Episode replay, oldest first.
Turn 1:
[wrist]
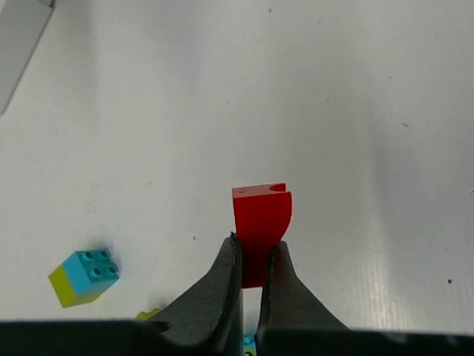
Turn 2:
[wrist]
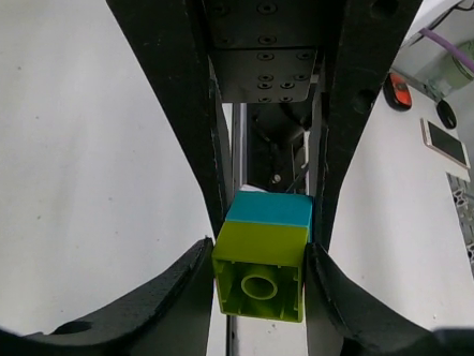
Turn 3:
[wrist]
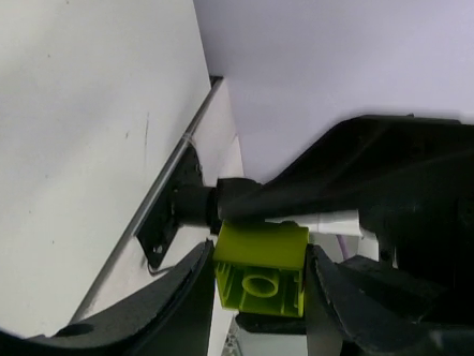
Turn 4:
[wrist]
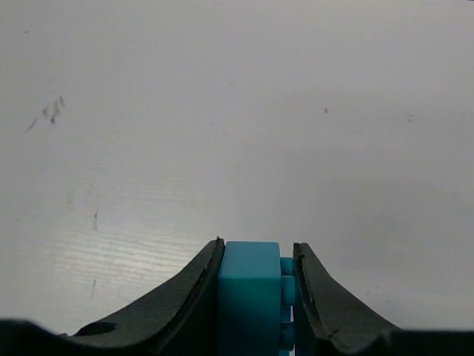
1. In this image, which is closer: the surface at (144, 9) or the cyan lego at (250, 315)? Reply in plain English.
Of the surface at (144, 9) and the cyan lego at (250, 315), the lower depth value goes to the cyan lego at (250, 315).
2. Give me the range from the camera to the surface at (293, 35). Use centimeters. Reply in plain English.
The image puts the surface at (293, 35) at a depth of 41.3 cm.
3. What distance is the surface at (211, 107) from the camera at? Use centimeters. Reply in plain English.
The surface at (211, 107) lies at roughly 39.1 cm from the camera.
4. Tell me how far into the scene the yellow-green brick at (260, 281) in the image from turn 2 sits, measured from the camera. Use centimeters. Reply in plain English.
Measured from the camera, the yellow-green brick at (260, 281) in the image from turn 2 is 15.0 cm away.
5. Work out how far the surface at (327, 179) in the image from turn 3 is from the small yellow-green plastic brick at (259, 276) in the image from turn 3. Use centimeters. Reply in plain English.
The straight-line distance between the surface at (327, 179) in the image from turn 3 and the small yellow-green plastic brick at (259, 276) in the image from turn 3 is 4.4 cm.
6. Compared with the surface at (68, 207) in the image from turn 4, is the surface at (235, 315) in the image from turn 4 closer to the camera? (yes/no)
yes
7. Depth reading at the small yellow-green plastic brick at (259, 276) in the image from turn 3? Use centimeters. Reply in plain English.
Along the camera's viewing axis, the small yellow-green plastic brick at (259, 276) in the image from turn 3 is 14.2 cm out.
